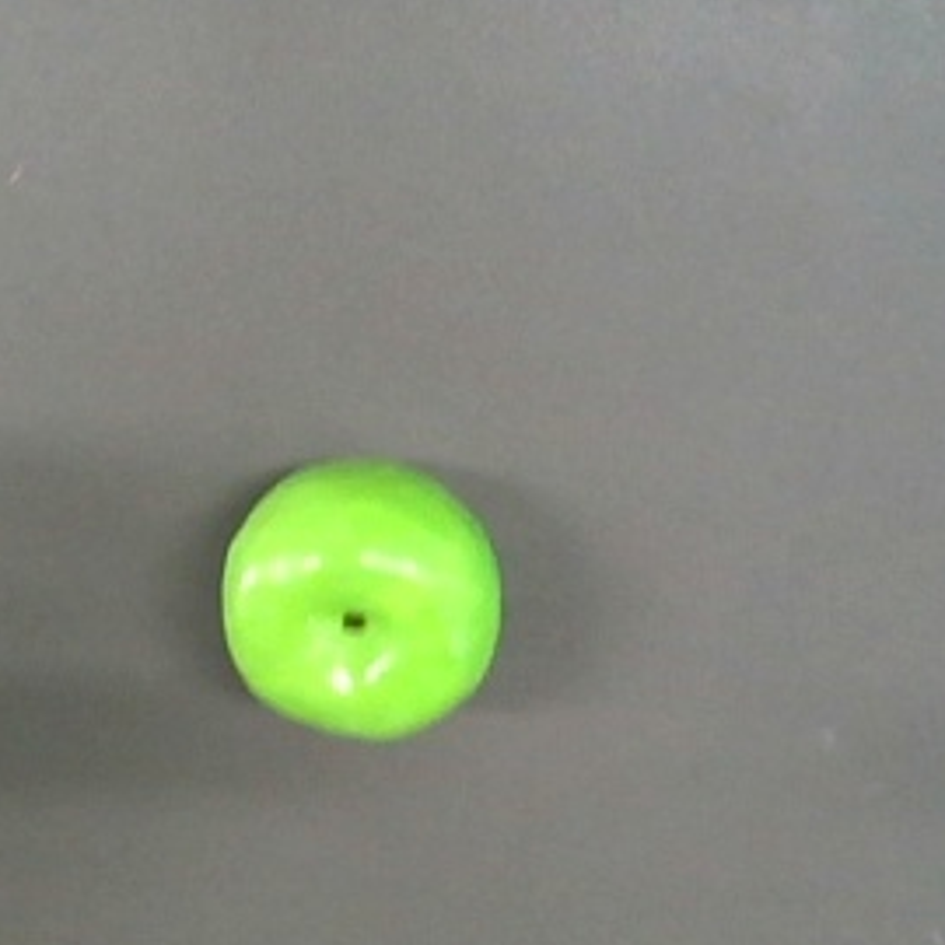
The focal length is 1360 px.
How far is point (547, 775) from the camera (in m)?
0.439
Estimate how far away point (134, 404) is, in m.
0.408
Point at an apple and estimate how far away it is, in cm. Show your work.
Pixel: (362, 600)
Edge pixels: (222, 600), (502, 600)
Apparent span = 502 − 222 = 280 px
Actual span ≈ 7.4 cm
Distance from the camera = focal length × actual span / apparent span = 1360 × 7.4 / 280 = 35.9 cm
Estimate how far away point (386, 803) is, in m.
0.442
